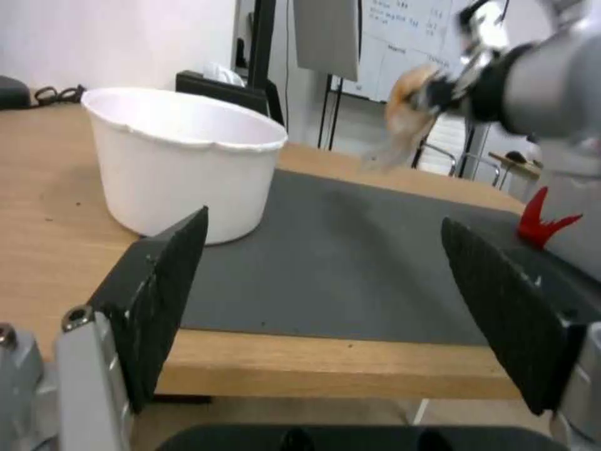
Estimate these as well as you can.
Prompt: What is the depth value of the white bowl at (x=181, y=169)?
Response: Roughly 28.0 cm from the viewpoint.

Prompt: Tell me the distance between the camera and the spot at pixel (x=213, y=313).
Response: It's 26.2 cm away.

Prompt: How far does the camera sit from the spot at pixel (x=23, y=24)?
Response: Approximately 65.5 cm.

